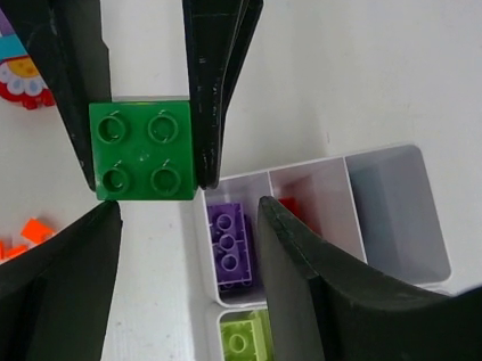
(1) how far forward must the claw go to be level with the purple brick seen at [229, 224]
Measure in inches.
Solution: around 4.3 in
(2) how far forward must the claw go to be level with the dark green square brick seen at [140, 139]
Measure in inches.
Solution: around 0.5 in
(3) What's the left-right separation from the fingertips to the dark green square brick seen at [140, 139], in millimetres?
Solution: 15 mm left
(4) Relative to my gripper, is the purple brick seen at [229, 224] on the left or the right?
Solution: right
